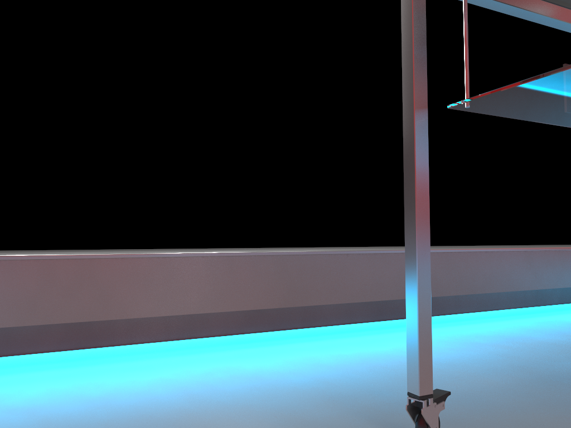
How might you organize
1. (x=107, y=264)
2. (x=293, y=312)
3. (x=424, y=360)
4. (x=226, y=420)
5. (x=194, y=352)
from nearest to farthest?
(x=424, y=360) → (x=226, y=420) → (x=107, y=264) → (x=194, y=352) → (x=293, y=312)

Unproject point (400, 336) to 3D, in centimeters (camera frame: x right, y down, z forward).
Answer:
(34, 36, 146)

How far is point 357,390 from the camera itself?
93 cm

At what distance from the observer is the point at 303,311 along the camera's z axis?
1.60 meters

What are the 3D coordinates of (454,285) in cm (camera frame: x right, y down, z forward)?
(56, 24, 163)

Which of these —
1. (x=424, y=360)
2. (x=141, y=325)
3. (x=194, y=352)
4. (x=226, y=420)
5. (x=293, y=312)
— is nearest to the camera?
(x=424, y=360)

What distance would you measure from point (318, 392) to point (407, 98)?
1.83 feet

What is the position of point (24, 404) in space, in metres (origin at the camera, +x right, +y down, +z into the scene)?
(-0.45, 0.33, 0.86)

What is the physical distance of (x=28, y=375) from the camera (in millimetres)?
1040

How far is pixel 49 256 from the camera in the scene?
109 centimetres

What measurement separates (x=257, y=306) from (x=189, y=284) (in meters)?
0.20

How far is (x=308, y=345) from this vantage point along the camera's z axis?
4.36ft

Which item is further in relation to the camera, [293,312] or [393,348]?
[293,312]

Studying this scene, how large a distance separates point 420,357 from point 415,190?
0.22 m

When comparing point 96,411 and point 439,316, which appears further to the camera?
point 439,316

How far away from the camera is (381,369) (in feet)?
3.56

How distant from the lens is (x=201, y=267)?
49.2 inches

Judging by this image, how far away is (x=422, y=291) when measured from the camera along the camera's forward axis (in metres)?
0.67

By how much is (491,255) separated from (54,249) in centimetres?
157

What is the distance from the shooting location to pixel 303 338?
1.43 metres

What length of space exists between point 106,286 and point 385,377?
0.66m

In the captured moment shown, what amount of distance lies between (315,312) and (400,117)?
1375 mm

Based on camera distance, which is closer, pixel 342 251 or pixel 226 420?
pixel 226 420
